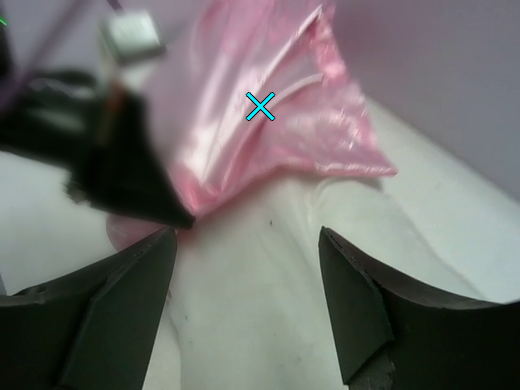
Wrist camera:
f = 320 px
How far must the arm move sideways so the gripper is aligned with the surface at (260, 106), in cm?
right 0.5 centimetres
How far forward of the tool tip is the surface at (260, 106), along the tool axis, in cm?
20.6 centimetres
